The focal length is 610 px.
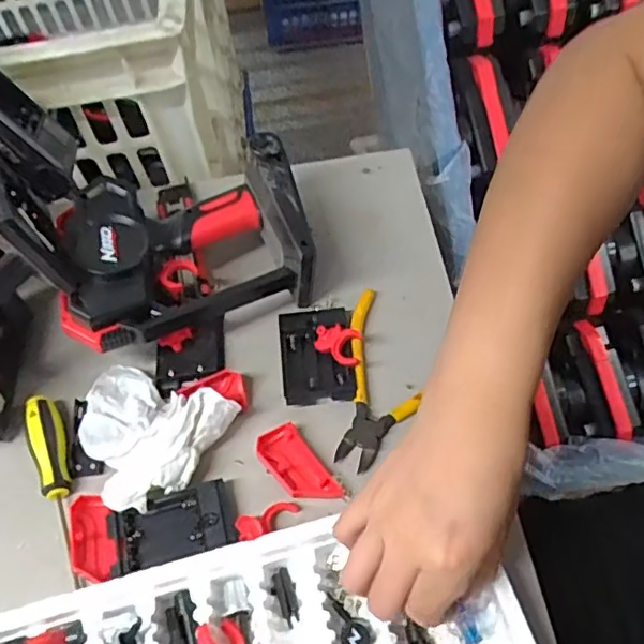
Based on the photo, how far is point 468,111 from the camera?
0.63 m

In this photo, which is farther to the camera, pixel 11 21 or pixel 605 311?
pixel 11 21

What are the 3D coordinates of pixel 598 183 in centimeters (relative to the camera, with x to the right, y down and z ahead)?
(14.0, -7.0, 31.1)

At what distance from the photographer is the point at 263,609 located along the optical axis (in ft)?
1.15

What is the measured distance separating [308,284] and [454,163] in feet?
0.72

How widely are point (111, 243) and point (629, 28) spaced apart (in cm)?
34.6

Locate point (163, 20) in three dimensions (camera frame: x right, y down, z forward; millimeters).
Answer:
(-125, -237, 493)

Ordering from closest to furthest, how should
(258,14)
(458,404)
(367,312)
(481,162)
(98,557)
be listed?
(458,404)
(98,557)
(367,312)
(481,162)
(258,14)

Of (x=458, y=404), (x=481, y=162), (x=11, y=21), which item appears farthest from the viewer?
(x=11, y=21)

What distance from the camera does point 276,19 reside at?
1977 mm

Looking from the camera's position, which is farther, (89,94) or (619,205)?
(89,94)

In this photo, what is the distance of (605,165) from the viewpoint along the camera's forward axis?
309 mm

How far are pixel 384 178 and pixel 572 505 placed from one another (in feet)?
1.12

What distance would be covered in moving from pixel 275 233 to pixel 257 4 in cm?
196.6

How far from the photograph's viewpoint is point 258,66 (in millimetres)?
1988

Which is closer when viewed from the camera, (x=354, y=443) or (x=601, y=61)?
(x=601, y=61)

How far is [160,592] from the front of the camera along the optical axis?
1.176ft

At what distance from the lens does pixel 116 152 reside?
0.59 metres

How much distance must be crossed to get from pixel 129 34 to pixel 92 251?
7.32 inches

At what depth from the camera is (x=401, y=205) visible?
57.6cm

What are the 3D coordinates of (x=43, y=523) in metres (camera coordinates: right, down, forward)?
(-0.197, 0.143, 0.424)

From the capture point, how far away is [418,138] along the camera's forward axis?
2.057 ft

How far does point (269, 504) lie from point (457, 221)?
337mm
